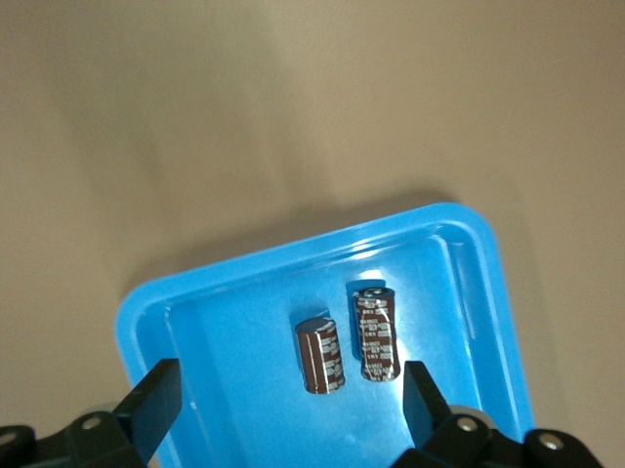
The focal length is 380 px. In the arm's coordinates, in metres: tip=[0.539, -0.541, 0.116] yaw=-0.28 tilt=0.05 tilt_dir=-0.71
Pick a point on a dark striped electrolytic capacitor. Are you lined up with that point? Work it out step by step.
Dark striped electrolytic capacitor: pixel (317, 338)
Spot straight below the gripper: (294, 304)
Offset right in the image ≈ 0.015 m
Offset up in the image ≈ -0.015 m
Image right, in the arm's axes = (cos(yaw), sin(yaw)) = (cos(-0.28), sin(-0.28)) = (0.961, -0.276)
Image up, in the arm's axes = (-sin(yaw), cos(yaw)) = (0.276, 0.961)
Move = offset right × image right + offset up × image up = 0.015 × (0.961, -0.276) + (-0.015) × (0.276, 0.961) = (0.010, -0.019) m
New position = tip + move = (0.539, -0.541) + (0.010, -0.019) = (0.549, -0.560) m
Length of the move = √(0.010² + (-0.019)²) = 0.021 m
Lined up (within 0.02 m)? 0.021 ≥ 0.02, so no
